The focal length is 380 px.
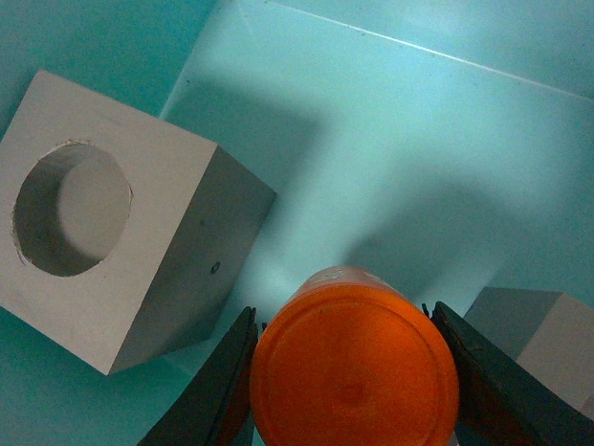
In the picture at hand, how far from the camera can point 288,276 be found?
0.686 ft

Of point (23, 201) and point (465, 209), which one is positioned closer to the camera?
point (23, 201)

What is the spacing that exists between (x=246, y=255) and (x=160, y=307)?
71 millimetres

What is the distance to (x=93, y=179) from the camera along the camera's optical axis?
0.517 ft

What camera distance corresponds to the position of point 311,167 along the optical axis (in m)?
0.218

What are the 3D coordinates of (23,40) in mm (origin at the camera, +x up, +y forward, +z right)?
(75, 155, -112)

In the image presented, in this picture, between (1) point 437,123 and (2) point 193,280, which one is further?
(1) point 437,123

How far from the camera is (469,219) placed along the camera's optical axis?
0.646 ft

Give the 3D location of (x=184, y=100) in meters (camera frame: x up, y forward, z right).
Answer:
(0.078, 0.240, -0.071)

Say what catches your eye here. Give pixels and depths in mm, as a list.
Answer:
- cylinder (355, 371): 83 mm

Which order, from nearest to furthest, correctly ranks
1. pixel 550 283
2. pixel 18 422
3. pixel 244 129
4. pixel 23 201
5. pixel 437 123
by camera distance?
pixel 18 422
pixel 23 201
pixel 550 283
pixel 437 123
pixel 244 129

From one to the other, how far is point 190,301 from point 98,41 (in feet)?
0.439

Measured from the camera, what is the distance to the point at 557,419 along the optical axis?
0.062m

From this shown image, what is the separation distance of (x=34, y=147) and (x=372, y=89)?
17.0 cm

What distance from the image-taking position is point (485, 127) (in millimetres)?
203

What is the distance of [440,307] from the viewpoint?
9.4cm

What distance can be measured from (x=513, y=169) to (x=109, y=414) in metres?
0.221

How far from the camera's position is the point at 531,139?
0.649 feet
